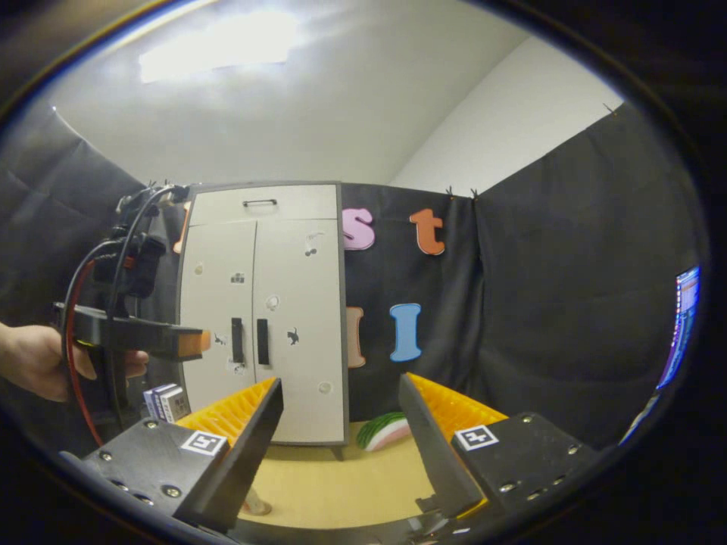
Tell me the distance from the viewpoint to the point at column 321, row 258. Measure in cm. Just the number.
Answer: 70.1
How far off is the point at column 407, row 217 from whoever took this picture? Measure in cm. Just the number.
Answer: 122.2
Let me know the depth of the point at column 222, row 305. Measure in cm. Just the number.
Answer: 61.9
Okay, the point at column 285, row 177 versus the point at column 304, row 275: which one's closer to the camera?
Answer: point at column 304, row 275
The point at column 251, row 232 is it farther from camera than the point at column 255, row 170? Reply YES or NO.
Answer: NO
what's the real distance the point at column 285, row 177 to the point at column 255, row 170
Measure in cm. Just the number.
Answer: 39.3
